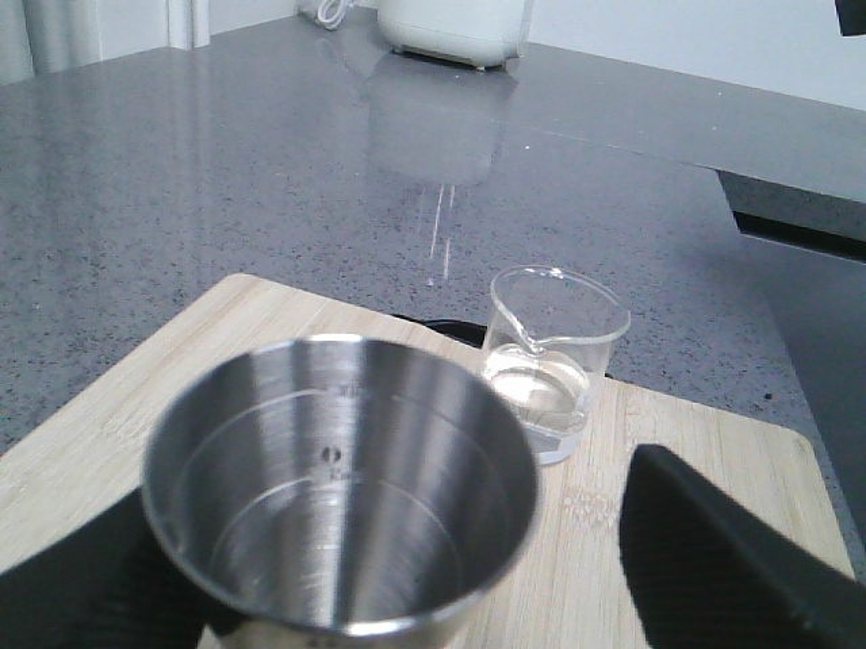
The TCP reaches the wooden board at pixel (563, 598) after a tool-frame translation of 4.0 cm to the right, 8.5 cm down and 6.0 cm forward.
